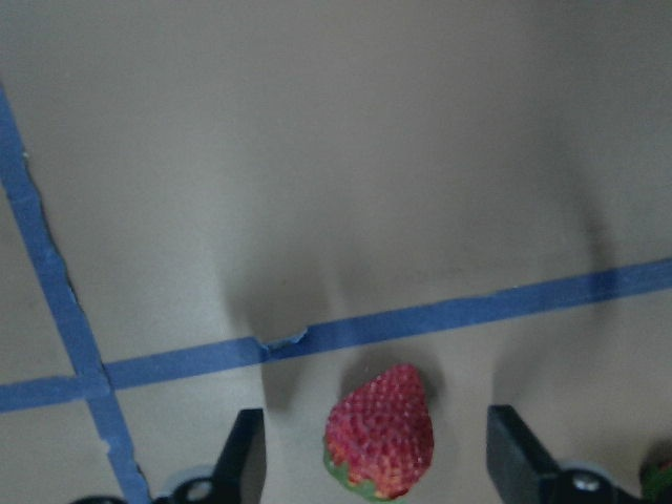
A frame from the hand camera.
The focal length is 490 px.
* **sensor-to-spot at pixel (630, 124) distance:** 13.4 centimetres
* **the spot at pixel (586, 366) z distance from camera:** 15.5 centimetres
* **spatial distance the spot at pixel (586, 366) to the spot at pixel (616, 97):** 8.2 centimetres
